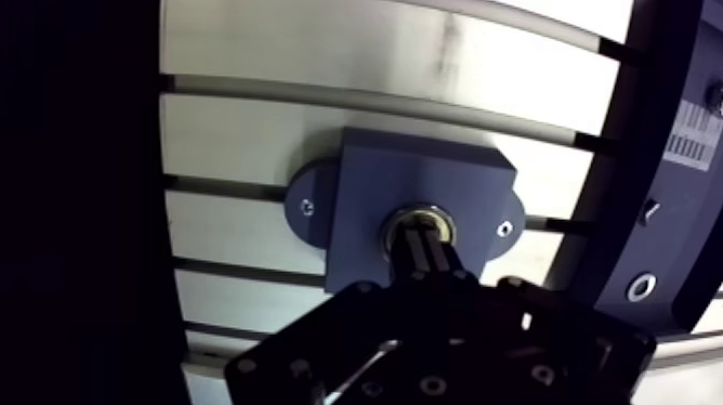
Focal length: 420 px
**Question:** Of the housing located at (x=421, y=172) and point (x=201, y=319), which has the smaller depth?
**Answer:** housing located at (x=421, y=172)

**Question:** Report the depth value at the slotted table located at (x=323, y=54). (Unit: centimetres) Digits only.
**Answer:** 16.5

**Question:** Quick one: depth of the bearing located at (x=421, y=212)? (Unit: centimetres) Digits only.
**Answer:** 17.6

**Question:** Distance from the bearing located at (x=421, y=212) to the slotted table located at (x=323, y=54)? (Unit: centimetres) Digits only.
**Answer:** 7.9

